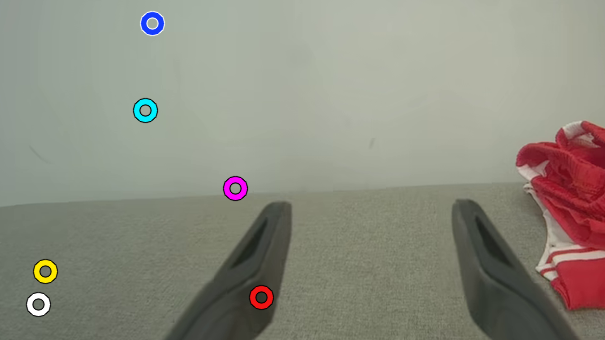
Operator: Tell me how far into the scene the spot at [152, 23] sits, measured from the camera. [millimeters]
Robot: 580
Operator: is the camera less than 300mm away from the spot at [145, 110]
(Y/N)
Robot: N
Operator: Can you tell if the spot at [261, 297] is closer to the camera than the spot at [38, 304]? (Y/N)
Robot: Y
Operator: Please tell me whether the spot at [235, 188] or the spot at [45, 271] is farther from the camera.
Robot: spot at [235, 188]
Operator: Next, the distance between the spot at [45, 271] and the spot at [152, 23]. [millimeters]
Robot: 344
